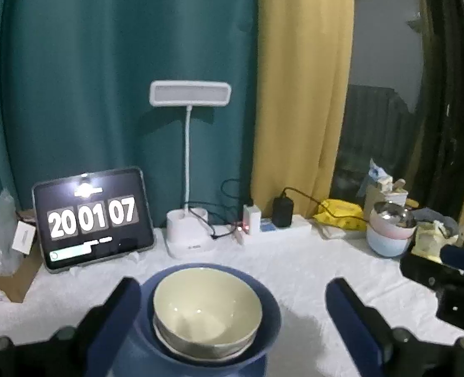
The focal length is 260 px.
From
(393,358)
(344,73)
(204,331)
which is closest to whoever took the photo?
(393,358)

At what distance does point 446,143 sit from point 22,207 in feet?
5.27

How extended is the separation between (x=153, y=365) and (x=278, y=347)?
177 mm

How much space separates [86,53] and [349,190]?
3.397 feet

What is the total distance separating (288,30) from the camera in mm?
452

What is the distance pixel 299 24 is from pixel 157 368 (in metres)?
0.64

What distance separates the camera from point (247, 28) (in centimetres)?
50.4

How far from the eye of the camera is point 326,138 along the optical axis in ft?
1.95

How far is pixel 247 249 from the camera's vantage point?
0.55 meters

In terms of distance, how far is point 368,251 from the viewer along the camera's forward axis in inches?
21.56

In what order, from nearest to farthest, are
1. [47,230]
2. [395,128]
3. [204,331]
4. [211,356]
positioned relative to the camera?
1. [211,356]
2. [204,331]
3. [47,230]
4. [395,128]

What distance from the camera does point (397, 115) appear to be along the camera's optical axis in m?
1.08

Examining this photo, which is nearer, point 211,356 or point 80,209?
point 211,356

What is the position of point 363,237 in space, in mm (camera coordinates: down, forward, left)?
(123, 600, -344)

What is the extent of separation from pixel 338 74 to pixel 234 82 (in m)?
0.24

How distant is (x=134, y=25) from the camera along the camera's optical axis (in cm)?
43.1

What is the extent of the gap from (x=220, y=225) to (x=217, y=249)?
9.8cm

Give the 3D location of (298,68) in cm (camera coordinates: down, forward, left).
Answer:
(-25.3, 48.6, -13.8)

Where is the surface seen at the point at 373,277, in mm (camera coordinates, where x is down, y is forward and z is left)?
(179, 454, -297)

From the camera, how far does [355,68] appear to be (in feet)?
2.94

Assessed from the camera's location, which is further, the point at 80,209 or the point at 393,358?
the point at 80,209

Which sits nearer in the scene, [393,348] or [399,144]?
[393,348]

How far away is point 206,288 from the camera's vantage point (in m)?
0.30
